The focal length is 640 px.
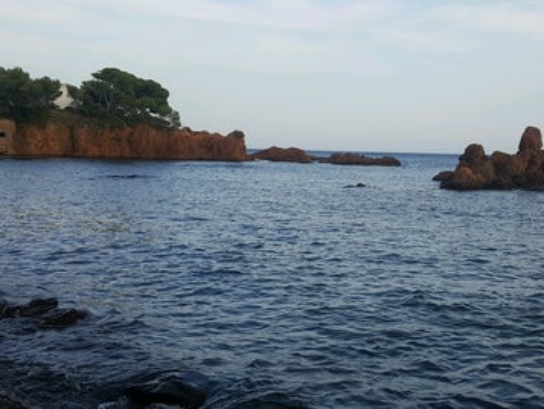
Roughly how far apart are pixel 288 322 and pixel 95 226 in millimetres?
23216

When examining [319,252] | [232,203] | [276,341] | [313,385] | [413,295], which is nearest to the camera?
[313,385]

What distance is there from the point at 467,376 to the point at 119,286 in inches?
527

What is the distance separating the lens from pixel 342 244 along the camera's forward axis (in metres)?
34.1

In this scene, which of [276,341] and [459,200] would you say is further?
[459,200]

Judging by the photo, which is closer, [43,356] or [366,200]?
[43,356]

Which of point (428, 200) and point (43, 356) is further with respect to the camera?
point (428, 200)

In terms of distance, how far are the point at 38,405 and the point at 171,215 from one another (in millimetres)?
33959

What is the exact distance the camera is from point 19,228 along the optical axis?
3673 centimetres

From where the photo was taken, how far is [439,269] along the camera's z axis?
88.0 ft

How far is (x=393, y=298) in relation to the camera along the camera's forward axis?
2137 centimetres

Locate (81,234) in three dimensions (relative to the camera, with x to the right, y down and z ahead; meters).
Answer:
(-10.19, 1.61, 35.56)

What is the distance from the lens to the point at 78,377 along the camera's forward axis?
1407 centimetres

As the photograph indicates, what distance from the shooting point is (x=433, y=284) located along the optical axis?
23.6 metres

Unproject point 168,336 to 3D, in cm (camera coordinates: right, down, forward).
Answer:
(-270, 347, 1712)

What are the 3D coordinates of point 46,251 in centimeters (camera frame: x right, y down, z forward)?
(-1004, 209, 2975)

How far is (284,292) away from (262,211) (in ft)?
97.8

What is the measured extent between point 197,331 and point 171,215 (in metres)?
29.2

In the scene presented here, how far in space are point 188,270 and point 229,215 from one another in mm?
21387

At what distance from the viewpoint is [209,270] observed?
85.6 ft

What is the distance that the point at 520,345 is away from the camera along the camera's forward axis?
15995 mm

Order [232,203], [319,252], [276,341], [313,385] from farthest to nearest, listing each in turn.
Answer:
[232,203] > [319,252] > [276,341] > [313,385]

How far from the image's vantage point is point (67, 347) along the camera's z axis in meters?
16.2
